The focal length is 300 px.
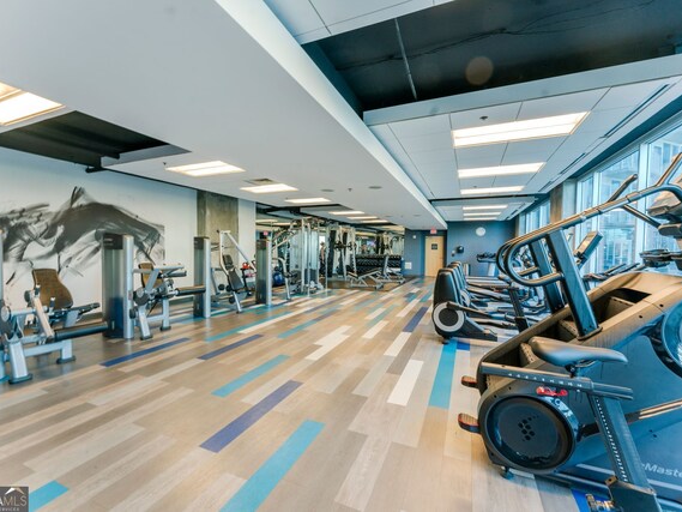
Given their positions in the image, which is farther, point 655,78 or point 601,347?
point 655,78

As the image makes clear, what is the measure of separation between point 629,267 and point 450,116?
7.18ft

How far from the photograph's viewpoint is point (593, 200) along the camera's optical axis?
5885mm

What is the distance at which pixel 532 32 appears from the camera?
2538mm

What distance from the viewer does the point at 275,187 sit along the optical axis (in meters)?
6.80

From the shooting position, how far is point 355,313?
5967 millimetres

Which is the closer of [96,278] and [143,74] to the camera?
[143,74]

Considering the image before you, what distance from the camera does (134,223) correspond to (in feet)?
20.1

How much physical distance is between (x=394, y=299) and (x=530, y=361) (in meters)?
5.96

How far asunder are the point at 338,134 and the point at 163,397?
306 cm

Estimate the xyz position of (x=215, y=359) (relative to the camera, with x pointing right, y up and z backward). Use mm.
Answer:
(-1438, -1176, -3407)

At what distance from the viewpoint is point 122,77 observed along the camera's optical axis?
2.30m

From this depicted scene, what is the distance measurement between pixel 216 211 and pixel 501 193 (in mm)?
7484

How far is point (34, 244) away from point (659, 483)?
7.38 metres

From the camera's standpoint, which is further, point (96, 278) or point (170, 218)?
point (170, 218)

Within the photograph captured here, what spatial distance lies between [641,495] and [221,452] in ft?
6.81

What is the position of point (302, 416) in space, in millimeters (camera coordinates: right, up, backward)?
(-292, -1214, -2270)

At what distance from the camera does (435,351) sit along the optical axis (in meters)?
3.77

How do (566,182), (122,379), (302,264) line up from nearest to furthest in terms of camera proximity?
(122,379) → (566,182) → (302,264)

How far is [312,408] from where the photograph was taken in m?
2.39

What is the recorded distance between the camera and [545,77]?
3086mm

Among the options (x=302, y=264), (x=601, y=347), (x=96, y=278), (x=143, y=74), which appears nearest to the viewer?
(x=601, y=347)

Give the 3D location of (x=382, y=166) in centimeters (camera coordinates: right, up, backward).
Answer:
(62, 134, -451)
